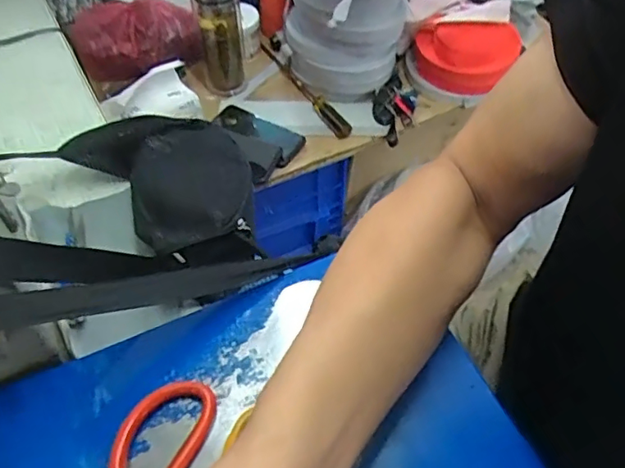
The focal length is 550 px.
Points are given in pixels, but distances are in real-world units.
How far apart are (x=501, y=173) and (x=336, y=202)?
31.61 inches

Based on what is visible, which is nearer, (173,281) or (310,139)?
(173,281)

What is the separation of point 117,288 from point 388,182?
873 mm

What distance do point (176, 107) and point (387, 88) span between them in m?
0.378

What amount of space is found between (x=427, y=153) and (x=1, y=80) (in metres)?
0.789

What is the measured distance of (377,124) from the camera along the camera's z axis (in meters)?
0.972

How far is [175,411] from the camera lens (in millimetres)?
364

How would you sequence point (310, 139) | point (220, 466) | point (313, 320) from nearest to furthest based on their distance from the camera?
point (220, 466) < point (313, 320) < point (310, 139)

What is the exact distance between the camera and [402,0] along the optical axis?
93.3 centimetres

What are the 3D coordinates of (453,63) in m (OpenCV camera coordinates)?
(0.246, -0.296, 0.956)

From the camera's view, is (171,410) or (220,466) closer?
(220,466)

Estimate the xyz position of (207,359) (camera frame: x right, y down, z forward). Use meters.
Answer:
(-0.073, 0.088, 0.385)

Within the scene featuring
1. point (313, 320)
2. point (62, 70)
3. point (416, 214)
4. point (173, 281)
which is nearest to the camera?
point (313, 320)

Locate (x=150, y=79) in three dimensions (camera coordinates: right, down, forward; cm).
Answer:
(-24.9, -23.7, 86.9)

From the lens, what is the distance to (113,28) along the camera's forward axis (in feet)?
3.323

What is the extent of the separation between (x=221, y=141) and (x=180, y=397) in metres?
0.229

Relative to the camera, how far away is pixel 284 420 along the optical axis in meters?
0.237

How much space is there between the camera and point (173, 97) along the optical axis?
0.902 m

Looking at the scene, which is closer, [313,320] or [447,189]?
[313,320]

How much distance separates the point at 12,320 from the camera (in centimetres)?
30.0

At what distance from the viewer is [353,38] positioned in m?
0.884

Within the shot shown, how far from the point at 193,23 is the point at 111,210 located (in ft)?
2.105

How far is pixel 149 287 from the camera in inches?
13.95
